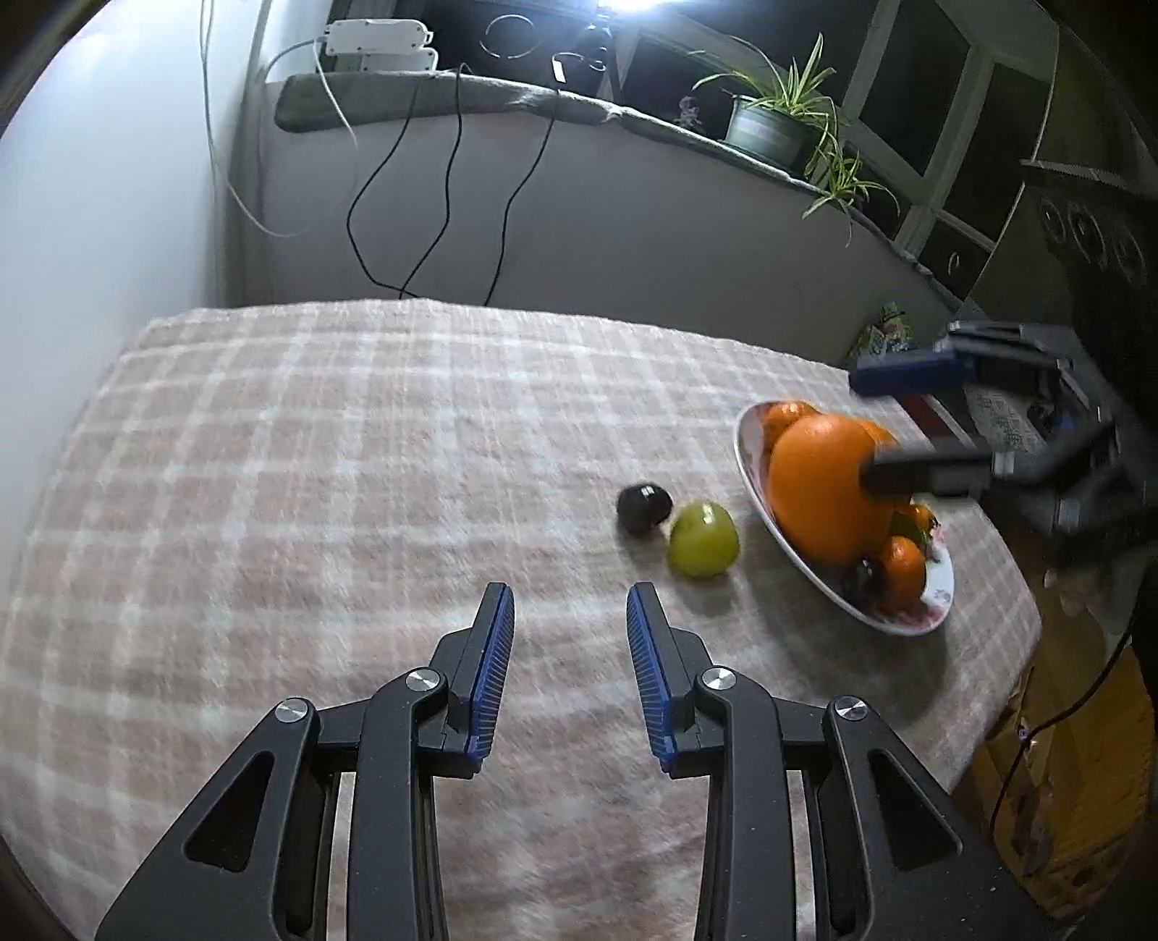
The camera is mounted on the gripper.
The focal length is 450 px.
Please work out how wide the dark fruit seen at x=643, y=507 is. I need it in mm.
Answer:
28mm
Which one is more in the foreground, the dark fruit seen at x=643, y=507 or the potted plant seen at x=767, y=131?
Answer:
the dark fruit
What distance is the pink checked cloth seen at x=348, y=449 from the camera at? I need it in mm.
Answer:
197mm
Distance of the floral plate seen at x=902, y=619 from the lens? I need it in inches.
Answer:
6.8in
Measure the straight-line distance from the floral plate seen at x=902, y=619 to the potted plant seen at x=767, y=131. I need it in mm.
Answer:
751mm
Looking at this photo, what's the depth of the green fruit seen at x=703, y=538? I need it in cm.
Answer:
18.8cm
